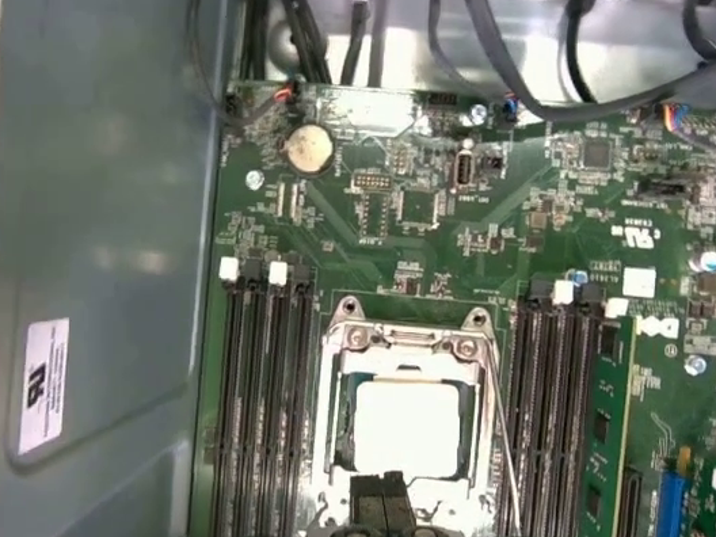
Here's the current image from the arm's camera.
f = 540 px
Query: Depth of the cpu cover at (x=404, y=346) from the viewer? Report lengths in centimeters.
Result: 22.6 cm
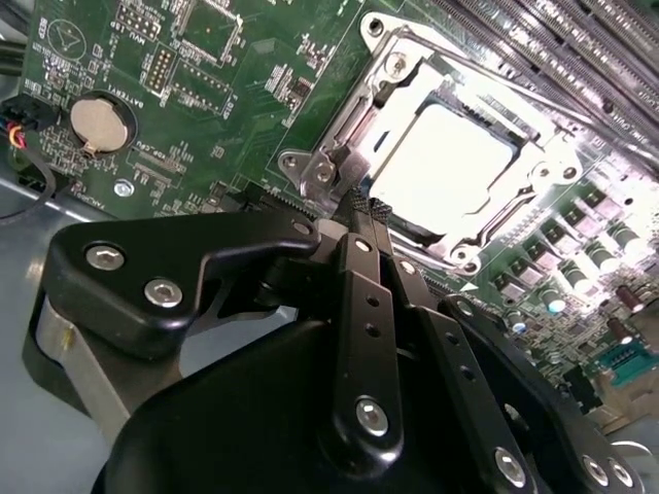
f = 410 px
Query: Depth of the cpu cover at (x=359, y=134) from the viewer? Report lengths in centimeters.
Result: 14.6 cm
